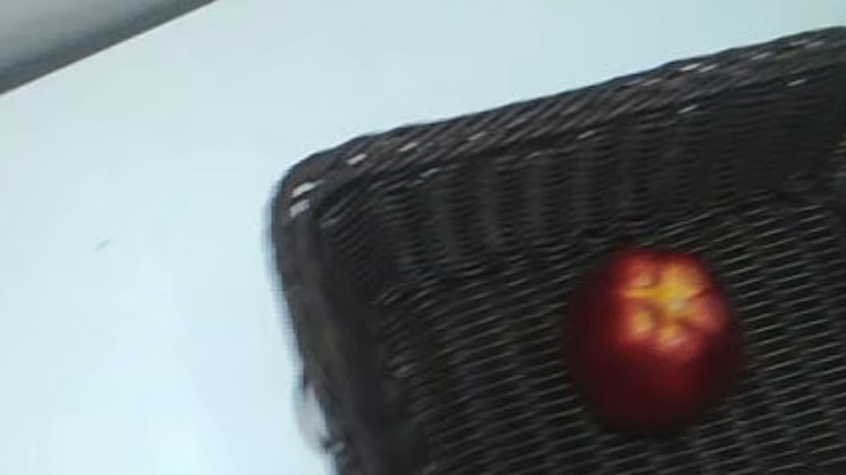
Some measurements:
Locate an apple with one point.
column 653, row 336

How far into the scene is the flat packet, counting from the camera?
This image doesn't seem to have a flat packet in it.

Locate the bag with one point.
I don't see the bag anywhere in the frame.

